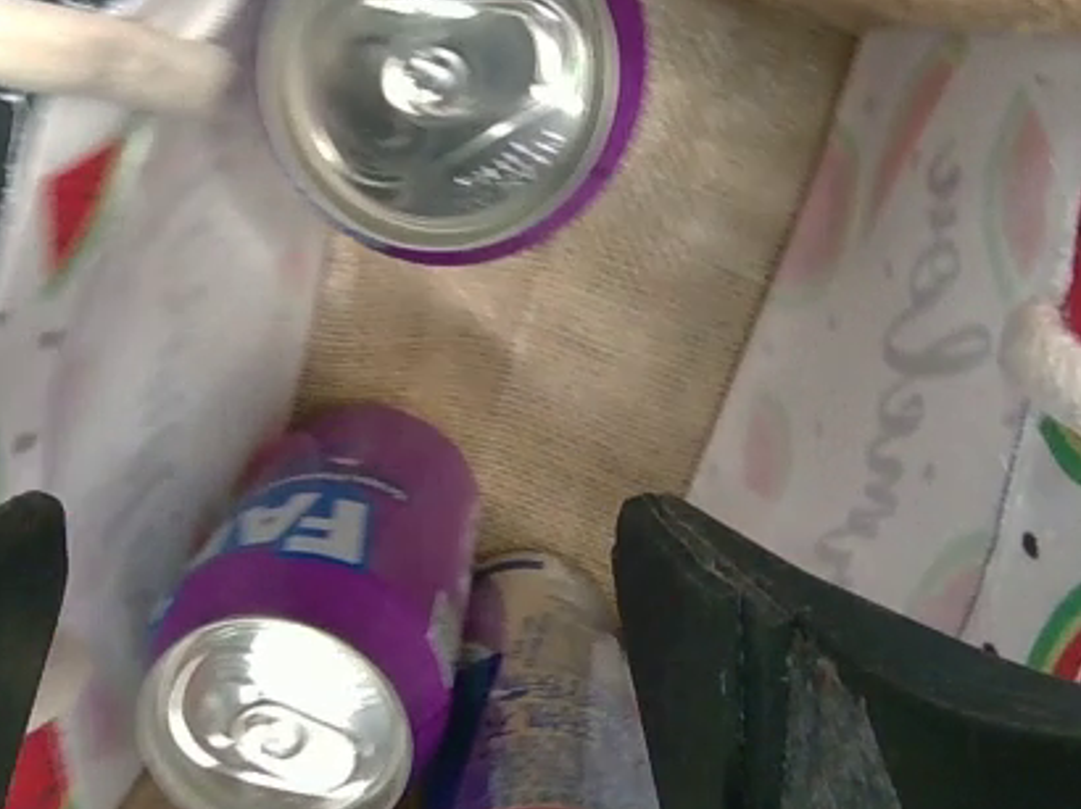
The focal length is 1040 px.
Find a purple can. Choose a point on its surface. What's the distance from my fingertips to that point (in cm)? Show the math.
Where the fingertips would meet: pixel (340, 511), depth ≈ 14.9 cm
Purple can: pixel (299, 686), depth ≈ 19.7 cm
Forward = object depth - fingertip depth = 19.7 - 14.9 = 4.8 cm
Right of the fingertips ≈ -1.1 cm
Down from the fingertips ≈ 3.9 cm
Total distance = sqrt(forward^2 + right^2 + down^2) = sqrt(4.8^2 + (-1.1)^2 + 3.9^2) = 6.3 cm
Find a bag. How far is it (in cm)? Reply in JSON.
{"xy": [573, 359], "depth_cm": 28.4}
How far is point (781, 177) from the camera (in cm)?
26.0
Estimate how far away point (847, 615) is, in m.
0.096
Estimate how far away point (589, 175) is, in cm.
16.2
